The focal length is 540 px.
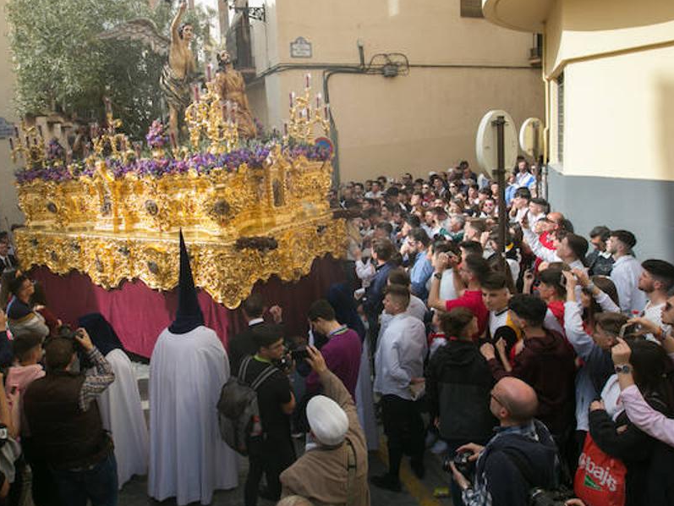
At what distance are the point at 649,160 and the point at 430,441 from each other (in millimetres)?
4197

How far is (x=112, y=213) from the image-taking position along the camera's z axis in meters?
7.87

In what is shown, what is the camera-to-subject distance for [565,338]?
159 inches

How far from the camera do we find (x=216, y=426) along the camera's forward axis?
183 inches

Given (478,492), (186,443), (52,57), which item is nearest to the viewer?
(478,492)

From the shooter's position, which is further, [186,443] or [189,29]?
[189,29]

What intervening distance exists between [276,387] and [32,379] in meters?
1.70

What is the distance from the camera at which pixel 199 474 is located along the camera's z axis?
15.1 ft

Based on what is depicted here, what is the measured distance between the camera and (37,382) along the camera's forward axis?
339 cm

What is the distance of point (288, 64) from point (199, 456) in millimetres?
11081

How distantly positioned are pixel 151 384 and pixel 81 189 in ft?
15.8

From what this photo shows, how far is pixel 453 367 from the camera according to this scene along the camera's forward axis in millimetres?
3860

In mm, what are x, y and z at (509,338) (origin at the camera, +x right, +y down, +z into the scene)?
(1262, 624, 4173)

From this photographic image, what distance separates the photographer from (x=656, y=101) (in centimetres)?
642

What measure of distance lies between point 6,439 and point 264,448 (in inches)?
68.4

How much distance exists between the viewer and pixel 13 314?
17.4 ft

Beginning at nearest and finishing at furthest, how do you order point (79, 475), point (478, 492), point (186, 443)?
point (478, 492), point (79, 475), point (186, 443)

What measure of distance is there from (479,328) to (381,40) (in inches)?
461

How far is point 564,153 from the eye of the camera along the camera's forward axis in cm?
812

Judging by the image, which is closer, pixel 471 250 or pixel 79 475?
pixel 79 475

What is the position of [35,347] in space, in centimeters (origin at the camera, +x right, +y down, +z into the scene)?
(-217, 67, 373)

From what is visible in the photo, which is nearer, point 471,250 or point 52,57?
point 471,250

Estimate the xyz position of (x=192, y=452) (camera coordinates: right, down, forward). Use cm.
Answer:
(-123, 166, 455)
